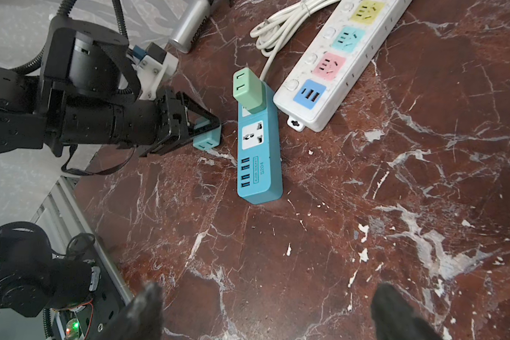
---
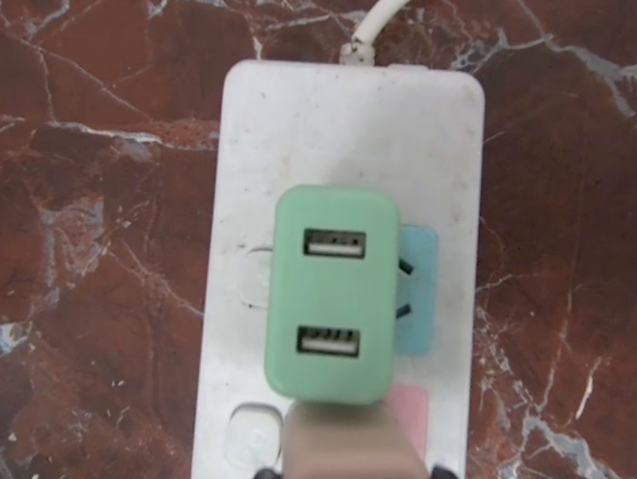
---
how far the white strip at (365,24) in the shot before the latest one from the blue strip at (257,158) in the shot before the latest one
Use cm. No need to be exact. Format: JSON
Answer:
{"answer_cm": 21}
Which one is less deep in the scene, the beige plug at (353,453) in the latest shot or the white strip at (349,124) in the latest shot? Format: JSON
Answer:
{"answer": "beige plug"}
